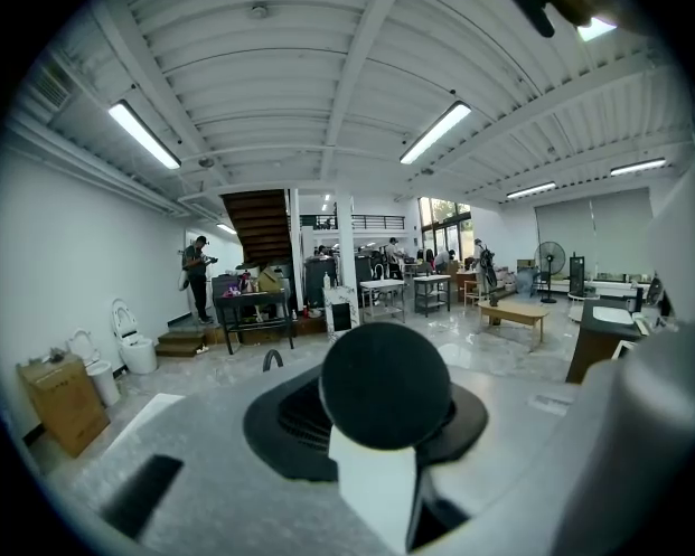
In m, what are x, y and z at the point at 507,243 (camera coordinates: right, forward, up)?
(5.243, 4.141, 1.138)

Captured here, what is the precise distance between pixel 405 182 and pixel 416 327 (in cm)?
299.1

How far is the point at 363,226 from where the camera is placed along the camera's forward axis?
5.333 meters

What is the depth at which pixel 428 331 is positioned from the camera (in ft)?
8.260

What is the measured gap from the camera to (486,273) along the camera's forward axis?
3.096m

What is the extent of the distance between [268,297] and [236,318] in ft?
2.950

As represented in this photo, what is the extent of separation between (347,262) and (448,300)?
2359 mm

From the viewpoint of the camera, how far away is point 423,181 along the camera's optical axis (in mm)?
3211

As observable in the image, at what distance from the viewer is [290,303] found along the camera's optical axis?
319.1 centimetres

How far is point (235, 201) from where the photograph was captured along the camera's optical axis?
3013 mm

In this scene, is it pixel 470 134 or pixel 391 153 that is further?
pixel 391 153

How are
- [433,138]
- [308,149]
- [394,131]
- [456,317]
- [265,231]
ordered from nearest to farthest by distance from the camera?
[433,138] < [394,131] < [308,149] < [456,317] < [265,231]

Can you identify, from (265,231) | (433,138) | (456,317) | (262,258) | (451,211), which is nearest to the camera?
(433,138)

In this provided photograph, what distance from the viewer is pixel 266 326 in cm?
238.7

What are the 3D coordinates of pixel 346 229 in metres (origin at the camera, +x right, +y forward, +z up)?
(-0.024, 2.970, 0.871)

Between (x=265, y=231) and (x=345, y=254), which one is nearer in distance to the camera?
(x=345, y=254)

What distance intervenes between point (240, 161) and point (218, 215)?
2.322m

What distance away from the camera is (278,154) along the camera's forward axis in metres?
2.142

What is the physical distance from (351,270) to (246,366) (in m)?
2.197

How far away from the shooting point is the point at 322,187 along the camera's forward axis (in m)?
2.917

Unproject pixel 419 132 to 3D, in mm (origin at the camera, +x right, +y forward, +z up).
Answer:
(944, 1730, 1982)

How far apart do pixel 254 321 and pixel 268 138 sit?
2.738 metres

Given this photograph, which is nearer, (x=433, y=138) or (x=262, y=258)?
(x=433, y=138)
